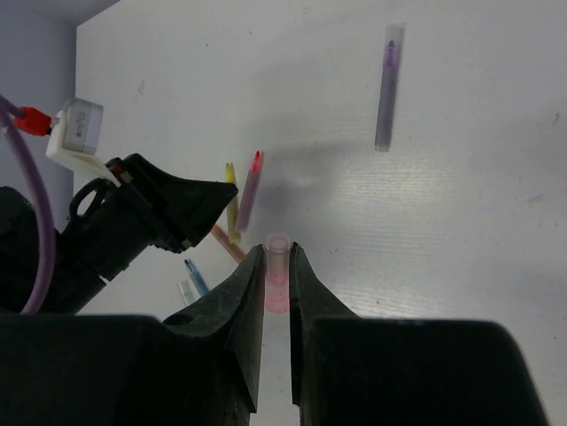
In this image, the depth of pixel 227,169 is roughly 0.462 m.
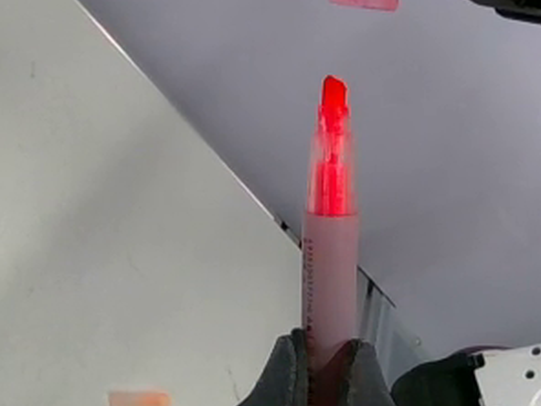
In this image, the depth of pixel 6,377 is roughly 0.399 m.
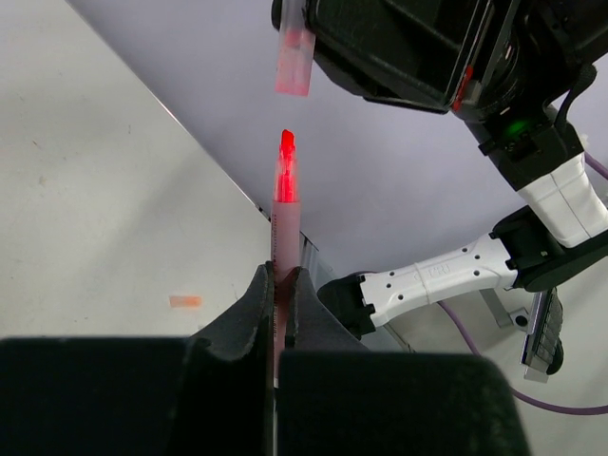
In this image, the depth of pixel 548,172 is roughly 0.283 m.
